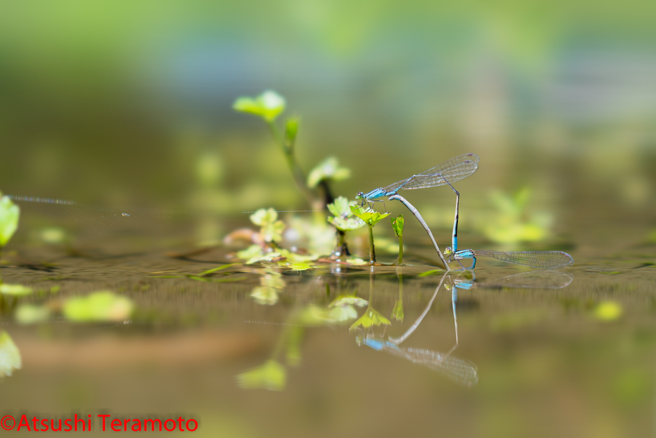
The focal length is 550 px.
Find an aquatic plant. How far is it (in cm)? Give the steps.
Pixel: (287, 146)
Edges: (255, 98), (332, 200)
Size in the image = sqrt((332 - 255)^2 + (200 - 98)^2) = 128 px
Actual size ≈ 2.5 cm
Depth = focal length * actual size / size in the image = 550 * 2.5 / 128 = 10.7 cm
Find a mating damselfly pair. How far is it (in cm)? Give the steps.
Pixel: (453, 252)
Edges: (398, 181), (567, 266)
Size in the image = sqrt((567 - 398)^2 + (266 - 181)^2) = 189 px
Actual size ≈ 3.5 cm
Depth = focal length * actual size / size in the image = 550 * 3.5 / 189 = 10.2 cm
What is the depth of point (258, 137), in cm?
13.0
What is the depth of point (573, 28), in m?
0.13
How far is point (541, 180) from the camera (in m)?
0.13
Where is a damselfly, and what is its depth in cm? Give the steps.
Pixel: (428, 177)
Edges: (355, 198), (477, 161)
Size in the image = sqrt((477 - 355)^2 + (198 - 161)^2) = 127 px
Actual size ≈ 2.4 cm
Depth = focal length * actual size / size in the image = 550 * 2.4 / 127 = 10.4 cm
